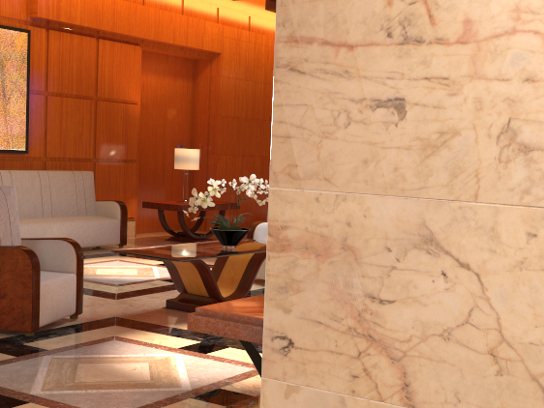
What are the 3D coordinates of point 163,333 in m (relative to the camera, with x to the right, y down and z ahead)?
(-0.76, 0.90, 6.08)

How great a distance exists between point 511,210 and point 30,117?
29.9 feet

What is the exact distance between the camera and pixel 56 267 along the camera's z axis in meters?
6.40

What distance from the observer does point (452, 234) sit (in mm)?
2311

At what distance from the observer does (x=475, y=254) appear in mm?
2275

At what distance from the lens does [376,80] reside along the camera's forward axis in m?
2.44

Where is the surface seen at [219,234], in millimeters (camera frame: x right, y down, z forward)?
(-422, 248, 7026)

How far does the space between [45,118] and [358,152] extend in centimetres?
889

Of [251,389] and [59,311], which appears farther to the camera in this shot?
[59,311]

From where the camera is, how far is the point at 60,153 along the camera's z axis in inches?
432

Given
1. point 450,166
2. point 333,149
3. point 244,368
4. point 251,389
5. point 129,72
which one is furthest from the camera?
point 129,72

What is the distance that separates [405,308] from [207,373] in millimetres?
2816

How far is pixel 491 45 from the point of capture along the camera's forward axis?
2234 millimetres

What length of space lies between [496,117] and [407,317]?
0.61 meters

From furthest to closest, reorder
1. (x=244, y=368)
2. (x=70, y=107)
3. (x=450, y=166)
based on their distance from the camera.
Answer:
(x=70, y=107) → (x=244, y=368) → (x=450, y=166)

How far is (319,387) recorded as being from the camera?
2576 mm

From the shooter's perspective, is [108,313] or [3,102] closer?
[108,313]

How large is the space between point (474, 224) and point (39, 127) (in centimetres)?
912

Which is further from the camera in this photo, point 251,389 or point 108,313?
point 108,313

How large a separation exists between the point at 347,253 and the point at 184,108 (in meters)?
11.1

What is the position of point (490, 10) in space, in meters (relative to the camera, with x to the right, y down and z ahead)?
(0.58, -0.51, 2.23)

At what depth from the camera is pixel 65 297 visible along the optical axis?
619 cm

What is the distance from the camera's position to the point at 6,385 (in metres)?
4.70
